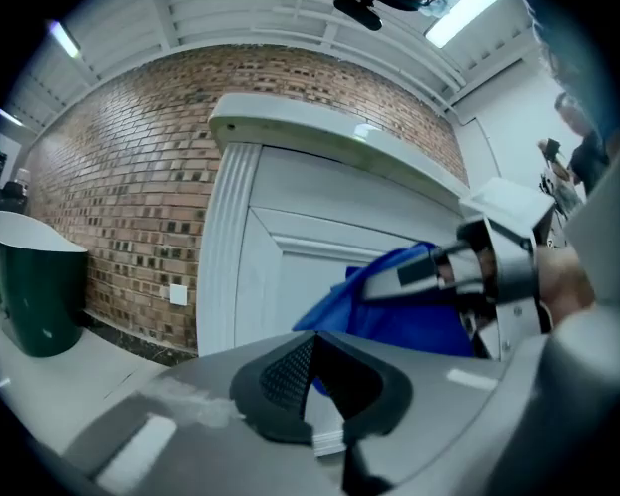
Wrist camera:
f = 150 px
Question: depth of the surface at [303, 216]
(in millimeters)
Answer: 187 millimeters

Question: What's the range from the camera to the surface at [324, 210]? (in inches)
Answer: 7.6 inches

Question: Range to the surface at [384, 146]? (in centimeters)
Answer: 17.1 centimeters

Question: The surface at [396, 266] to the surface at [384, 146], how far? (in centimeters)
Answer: 16.6 centimeters

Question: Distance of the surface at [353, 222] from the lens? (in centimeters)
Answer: 20.3 centimeters

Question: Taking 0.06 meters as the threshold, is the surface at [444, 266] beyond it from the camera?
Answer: yes

